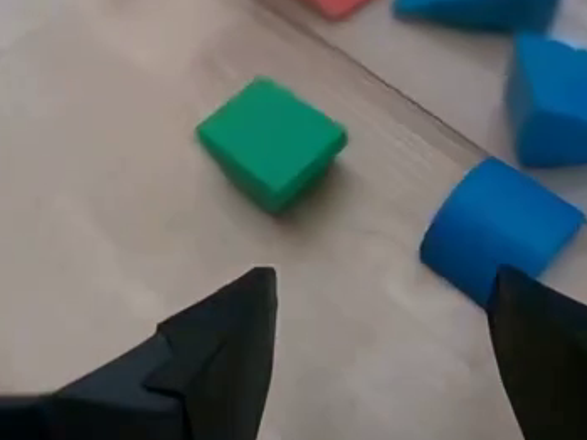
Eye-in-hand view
Input: If the photo were rotated 180 degrees, which side of the rounded blue block located at (500, 225) would the small green block located at (273, 140) be on, left or right?
Output: right
Input: To widen the gap between the rounded blue block located at (500, 225) and the small green block located at (273, 140), which way in the picture should the rounded blue block located at (500, 225) be slid, right or left?
Output: right
